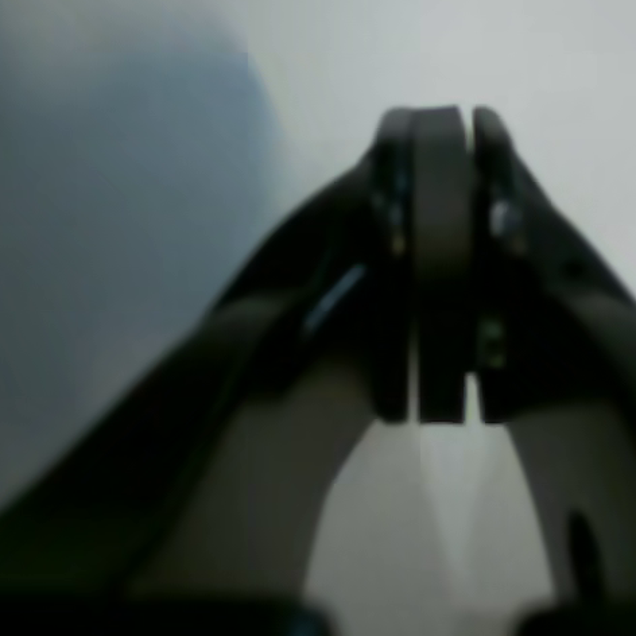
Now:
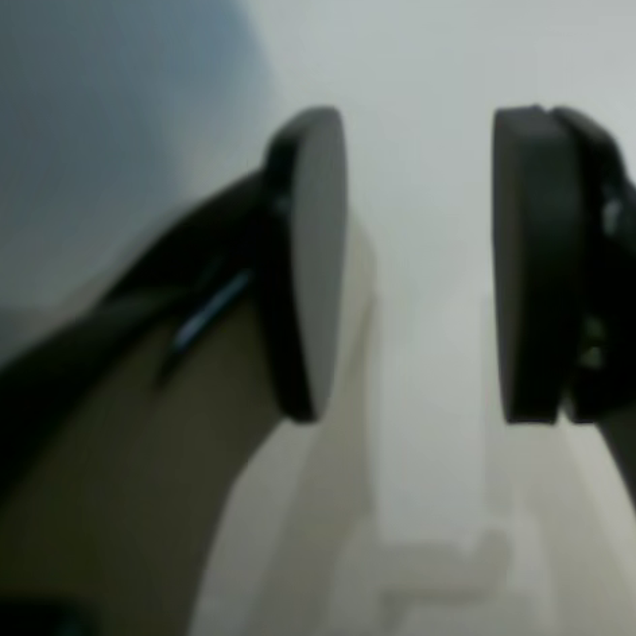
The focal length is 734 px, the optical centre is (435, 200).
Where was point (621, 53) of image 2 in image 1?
[550, 100]
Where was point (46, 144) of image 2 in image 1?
[49, 292]
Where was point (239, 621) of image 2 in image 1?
out of view
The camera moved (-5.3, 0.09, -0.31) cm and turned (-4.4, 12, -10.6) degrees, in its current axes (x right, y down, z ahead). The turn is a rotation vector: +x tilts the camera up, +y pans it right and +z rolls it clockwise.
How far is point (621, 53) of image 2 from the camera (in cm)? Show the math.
Same point in image 1: (550, 100)
Lens distortion: small
Corrected for the turn = (550, 100) rotated by (4.4, -12, 10.6) degrees = (418, 53)
Parallax in x = 418 − 621 = -203 px
Pixels from centre = 418 − 435 = -17 px
Depth = (focal length × move right − pixels from centre × move ahead) / parallax = (734 × (-5.3) − (-17) × (-0.31)) / (-203) = (-3890.2 − 5.27) / (-203) = -3895.47 / (-203) = 19.2 cm
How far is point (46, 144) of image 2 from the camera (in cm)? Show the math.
Same point in image 1: (49, 292)
Lens distortion: small
Corrected for the turn = (49, 292) rotated by (4.4, -12, 10.6) degrees = (-180, 146)
Parallax in x = -180 − 46 = -226 px
Pixels from centre = -180 − 435 = -615 px
Depth = (focal length × move right − pixels from centre × move ahead) / parallax = (734 × (-5.3) − (-615) × (-0.31)) / (-226) = (-3890.2 − 190.65) / (-226) = -4080.85 / (-226) = 18.1 cm
